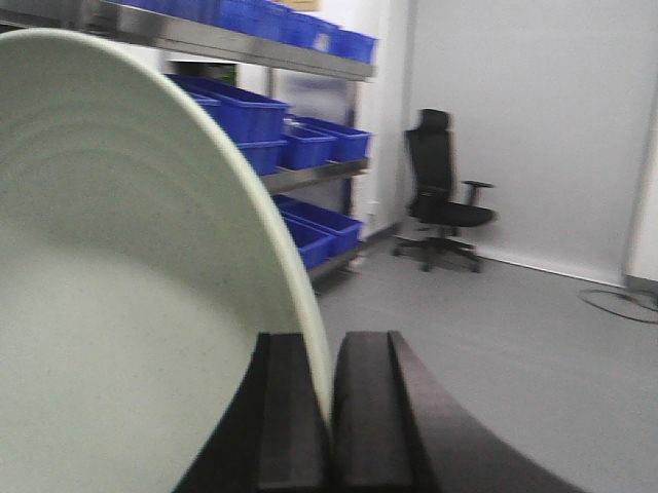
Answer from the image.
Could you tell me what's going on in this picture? A pale, smooth, curved object fills the left side of the view close to a dark gripper, with a grey-floored room behind it holding storage shelves and a chair.
Estimate the distance between the camera and the spot at (120, 225). Round it. 0.17 m
closer one? the spot at (87, 160) / the spot at (284, 160) the spot at (87, 160)
Between the spot at (611, 381) and the spot at (328, 413), what's closest to the camera? the spot at (328, 413)
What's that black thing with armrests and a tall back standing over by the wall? It's a black office chair.
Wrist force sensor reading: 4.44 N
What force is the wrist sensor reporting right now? 4.44 N
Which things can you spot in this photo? I can see a large pale round-edged object, dark gripper fingers, blue bins on shelves, an office chair, a cable on the floor and white walls.
Tell me the distance from the camera to the point at (123, 308). Round it. 0.17 m
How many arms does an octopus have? Eight arms
